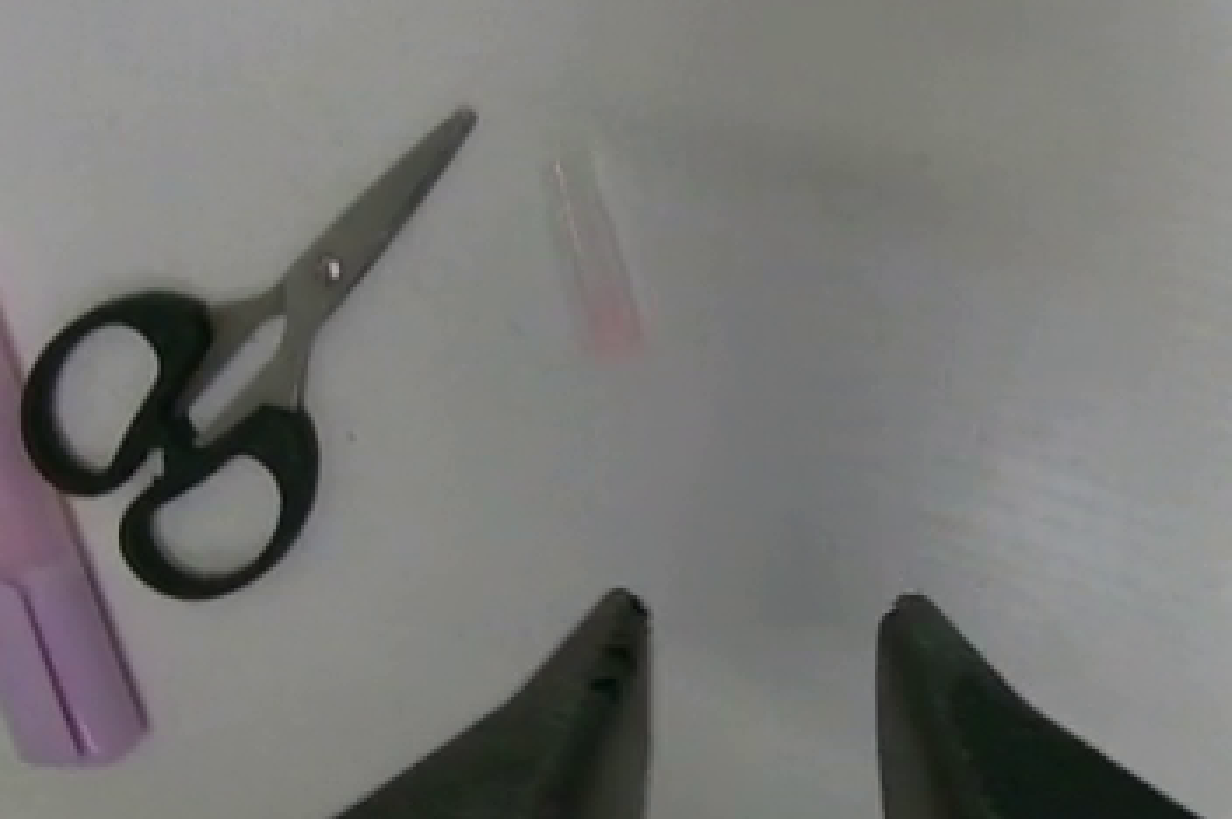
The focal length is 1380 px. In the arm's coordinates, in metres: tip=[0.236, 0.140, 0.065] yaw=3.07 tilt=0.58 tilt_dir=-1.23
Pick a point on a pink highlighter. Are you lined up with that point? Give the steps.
Pink highlighter: pixel (57, 677)
Where the gripper would land: (897, 400)
Error right in the picture ≈ -0.167 m
Error up in the picture ≈ -0.065 m
Picture right, in the arm's axes = (cos(yaw), sin(yaw)) = (cos(3.07), sin(3.07)) = (-0.997, 0.072)
Picture up, in the arm's axes = (-sin(yaw), cos(yaw)) = (-0.072, -0.997)
Move = error right × picture right + error up × picture up = -0.167 × (-0.997, 0.072) + (-0.065) × (-0.072, -0.997) = (0.171, 0.053) m
Target = tip + move = (0.236, 0.140) + (0.171, 0.053) = (0.407, 0.193) m
Length of the move = √(0.171² + 0.053²) = 0.179 m
Lined up (within 0.02 m)? 0.179 ≥ 0.02, so no
